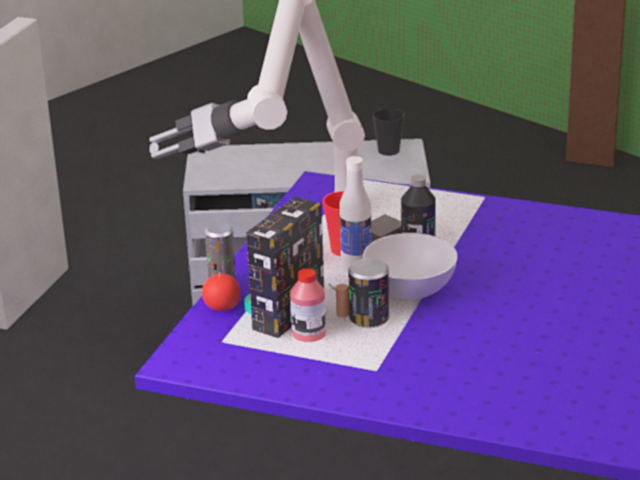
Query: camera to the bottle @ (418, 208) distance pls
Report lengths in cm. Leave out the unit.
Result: 297
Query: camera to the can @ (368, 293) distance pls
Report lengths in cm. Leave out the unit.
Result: 275
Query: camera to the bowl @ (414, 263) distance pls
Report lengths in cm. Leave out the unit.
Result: 295
